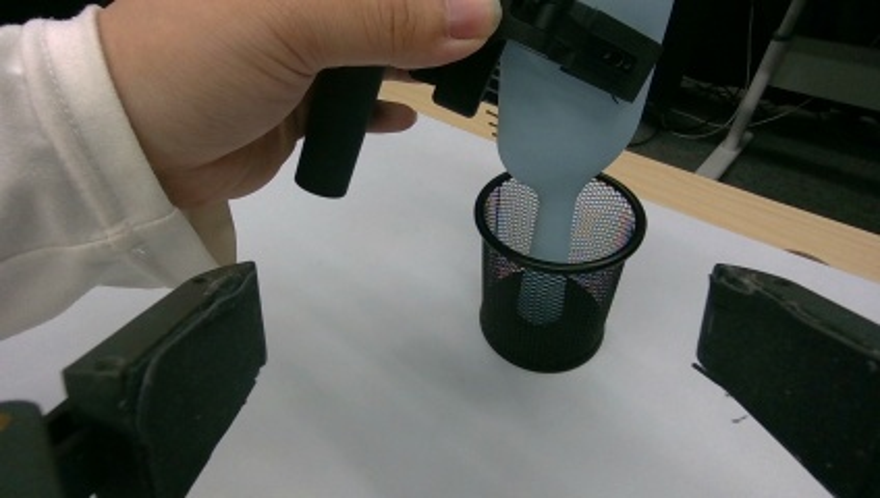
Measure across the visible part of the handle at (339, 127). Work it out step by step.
Real size ≈ 2.4 cm
Opposite edges: (309, 118), (364, 135)
Size in pixels = √((364 − 309)² + (135 − 118)²) = 58 px
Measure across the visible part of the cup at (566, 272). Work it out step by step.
Real size ≈ 7.3 cm
Opposite edges: (483, 271), (620, 274)
Size in pixels = √((620 − 483)² + (274 − 271)²) = 137 px
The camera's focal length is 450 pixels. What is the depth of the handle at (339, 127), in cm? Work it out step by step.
Depth = focal length × real size ÷ size in pixels = 450 × 2.4 ÷ 58 = 18.6 cm
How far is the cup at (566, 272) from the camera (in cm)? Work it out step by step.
Depth = focal length × real size ÷ size in pixels = 450 × 7.3 ÷ 137 = 24.0 cm
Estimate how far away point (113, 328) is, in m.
0.321
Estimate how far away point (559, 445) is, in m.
0.250
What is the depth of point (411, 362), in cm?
29.2
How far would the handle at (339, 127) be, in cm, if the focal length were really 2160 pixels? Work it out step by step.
Depth = focal length × real size ÷ size in pixels = 2160 × 2.4 ÷ 58 = 89.4 cm
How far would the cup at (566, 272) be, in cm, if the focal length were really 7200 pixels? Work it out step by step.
Depth = focal length × real size ÷ size in pixels = 7200 × 7.3 ÷ 137 = 383.6 cm
